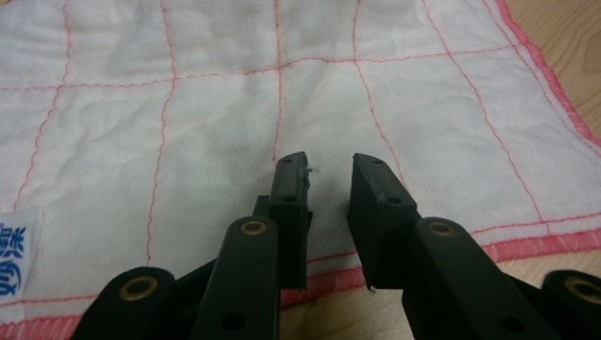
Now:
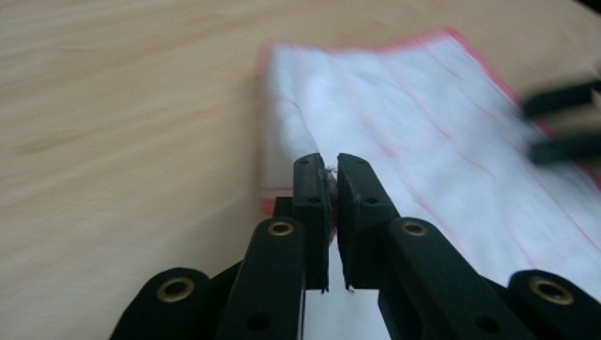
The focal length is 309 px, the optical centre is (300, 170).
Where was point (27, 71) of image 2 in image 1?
out of view
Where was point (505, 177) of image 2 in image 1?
out of view
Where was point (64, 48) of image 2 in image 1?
out of view
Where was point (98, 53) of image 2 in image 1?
out of view
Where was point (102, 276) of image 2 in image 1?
[143, 29]
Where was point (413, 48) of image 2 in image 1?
out of view
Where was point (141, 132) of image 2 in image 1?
out of view
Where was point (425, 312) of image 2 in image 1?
on the gripper
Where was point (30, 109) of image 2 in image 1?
out of view
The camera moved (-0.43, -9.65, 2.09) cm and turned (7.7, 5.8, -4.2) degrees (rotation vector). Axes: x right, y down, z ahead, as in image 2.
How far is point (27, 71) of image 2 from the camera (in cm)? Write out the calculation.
Same point in image 1: out of view, so can't triangulate
Depth by eye ≈ 17.1 cm
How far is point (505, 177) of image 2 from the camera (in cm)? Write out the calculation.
Same point in image 1: out of view, so can't triangulate
Depth by eye ≈ 18.9 cm
